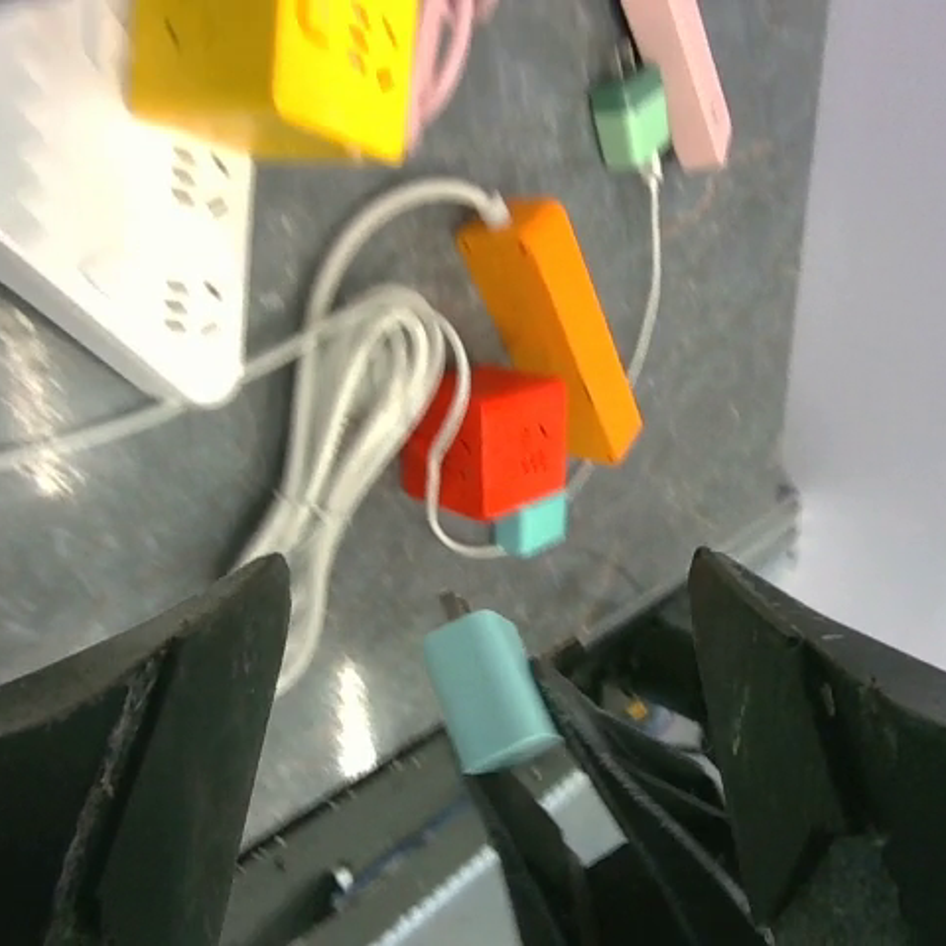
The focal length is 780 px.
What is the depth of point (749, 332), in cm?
65.3
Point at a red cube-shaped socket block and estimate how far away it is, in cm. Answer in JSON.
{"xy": [507, 458], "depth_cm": 36.0}
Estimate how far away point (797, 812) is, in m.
0.097
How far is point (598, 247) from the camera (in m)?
0.471
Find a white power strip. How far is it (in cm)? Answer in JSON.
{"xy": [107, 217], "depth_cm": 22.8}
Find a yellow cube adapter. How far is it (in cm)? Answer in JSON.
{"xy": [278, 79], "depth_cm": 19.9}
